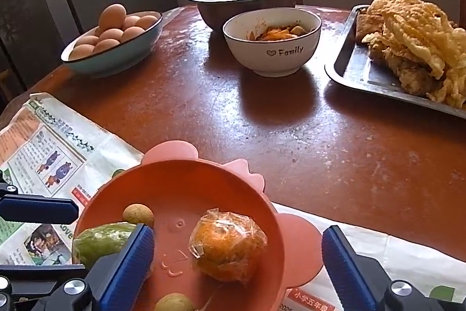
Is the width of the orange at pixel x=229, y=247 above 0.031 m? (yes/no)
Yes.

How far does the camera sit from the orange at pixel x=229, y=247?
About 153 mm.

